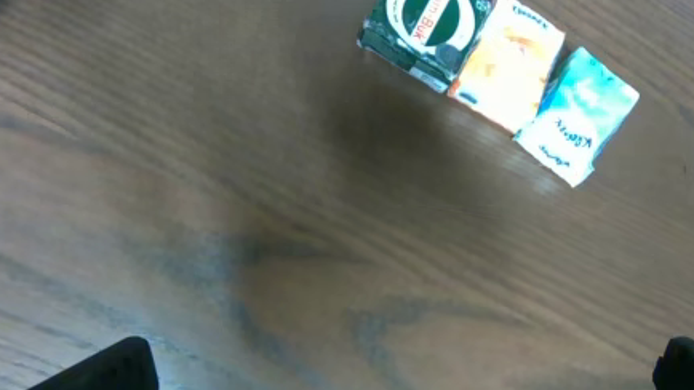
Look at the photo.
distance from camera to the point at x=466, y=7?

Approximately 12.1 in.

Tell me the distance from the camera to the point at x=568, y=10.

Approximately 14.1 in.

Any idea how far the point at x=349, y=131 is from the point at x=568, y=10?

Approximately 7.6 in.

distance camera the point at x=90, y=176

Approximately 10.7 in.

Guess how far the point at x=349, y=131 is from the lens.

Approximately 11.9 in.

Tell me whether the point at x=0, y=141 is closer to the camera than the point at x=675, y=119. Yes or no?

Yes.

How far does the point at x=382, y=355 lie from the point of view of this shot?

Approximately 11.0 in.

